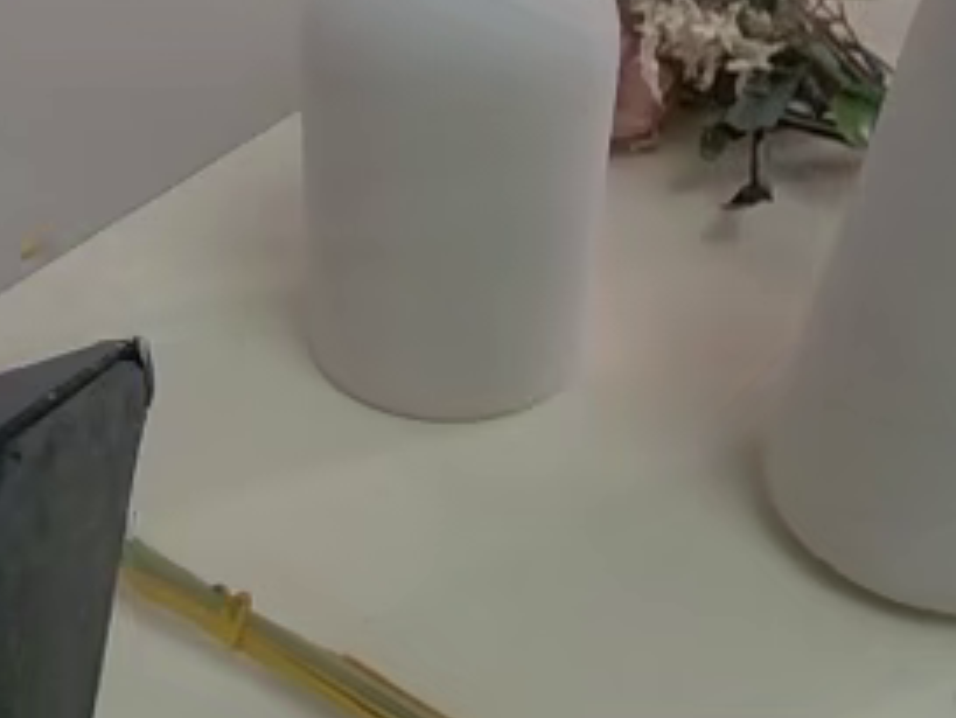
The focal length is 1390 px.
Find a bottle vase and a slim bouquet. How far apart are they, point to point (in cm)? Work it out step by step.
Bottle vase: at (460, 110), depth ≈ 29.6 cm
Slim bouquet: at (229, 621), depth ≈ 27.7 cm
Offset across the image ≈ 11.5 cm
Depth offset = 29.6 - 27.7 = 1.9 cm
Distance = √(offset across the image² + depth offset²) = √(11.5² + 1.9²) = 11.7 cm
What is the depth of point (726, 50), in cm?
42.3
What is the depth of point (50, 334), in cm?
36.4
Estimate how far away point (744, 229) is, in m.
0.42
